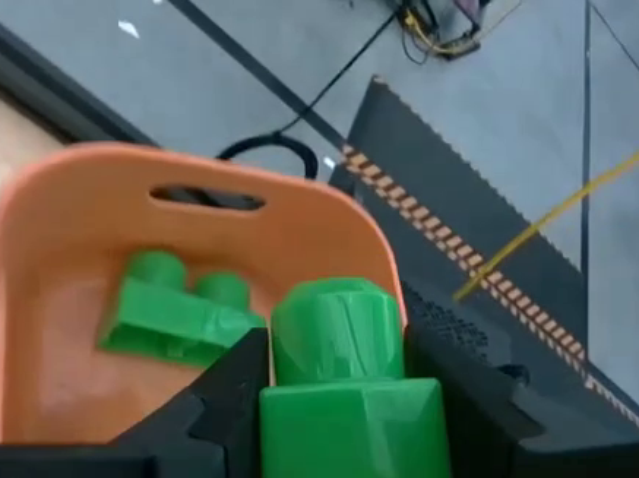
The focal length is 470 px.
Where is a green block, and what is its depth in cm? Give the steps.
Pixel: (356, 439)
Edges: (262, 448), (445, 435)
Apparent size = √((445 − 262)² + (448 − 435)²) = 183 px
Physical size ≈ 3.0 cm
Distance = focal length × physical size / apparent size = 470 × 3.0 / 183 = 7.7 cm
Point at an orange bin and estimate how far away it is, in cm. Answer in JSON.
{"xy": [79, 212], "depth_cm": 16.3}
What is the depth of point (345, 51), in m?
1.869
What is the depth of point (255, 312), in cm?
20.7
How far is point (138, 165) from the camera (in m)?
0.152
